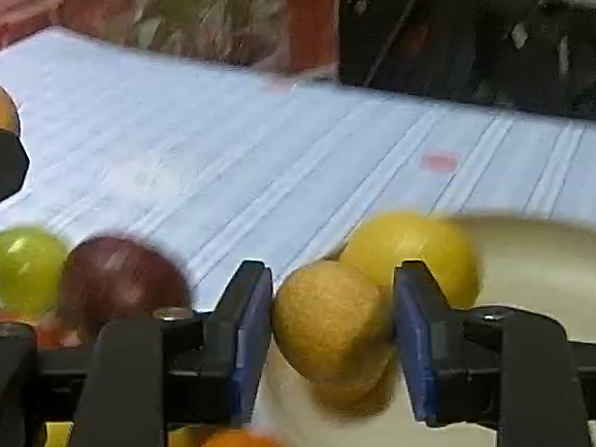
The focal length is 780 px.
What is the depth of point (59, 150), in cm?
55.8
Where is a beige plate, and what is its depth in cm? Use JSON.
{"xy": [587, 278], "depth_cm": 36.2}
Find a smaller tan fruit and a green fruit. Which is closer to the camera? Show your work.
Smaller tan fruit: at (334, 320), depth ≈ 14.1 cm
Green fruit: at (25, 260), depth ≈ 34.3 cm
Compare the depths: 14.1 < 34.3
Answer: smaller tan fruit
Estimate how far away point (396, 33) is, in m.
1.483
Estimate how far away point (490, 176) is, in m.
0.485
